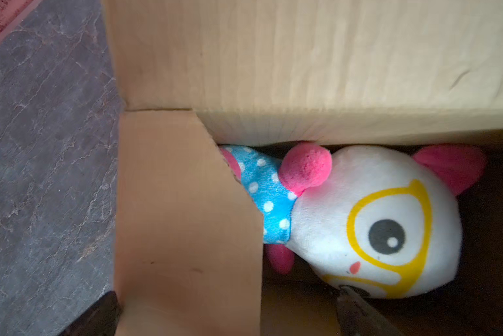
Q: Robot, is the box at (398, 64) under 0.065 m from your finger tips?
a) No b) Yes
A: a
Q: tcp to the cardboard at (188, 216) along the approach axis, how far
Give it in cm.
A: 0.9 cm.
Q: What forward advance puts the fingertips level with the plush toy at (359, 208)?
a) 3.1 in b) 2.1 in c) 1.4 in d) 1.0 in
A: b
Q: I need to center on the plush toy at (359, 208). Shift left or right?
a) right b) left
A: a
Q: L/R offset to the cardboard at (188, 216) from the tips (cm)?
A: Left by 1.5 cm.
